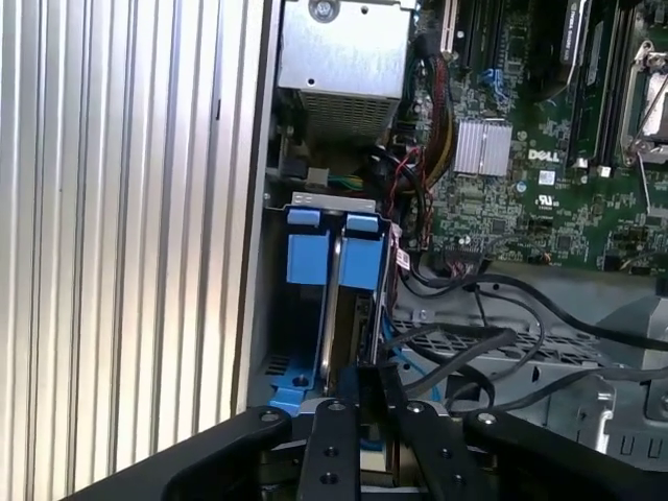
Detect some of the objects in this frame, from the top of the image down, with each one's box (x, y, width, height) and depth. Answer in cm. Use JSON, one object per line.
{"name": "green motherboard", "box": [432, 0, 236, 275], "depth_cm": 35.6}
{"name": "silver heat sink", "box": [278, 0, 137, 141], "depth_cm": 20.4}
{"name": "blue cable", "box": [480, 69, 28, 33], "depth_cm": 33.9}
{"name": "silver heat sink", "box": [454, 120, 58, 56], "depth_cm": 34.3}
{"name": "black cable", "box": [402, 166, 25, 75], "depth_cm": 27.5}
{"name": "black cable", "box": [402, 253, 31, 35], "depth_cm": 36.1}
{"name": "black cable", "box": [446, 290, 101, 124], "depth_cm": 28.2}
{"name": "black cable", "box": [492, 366, 176, 45], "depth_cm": 24.5}

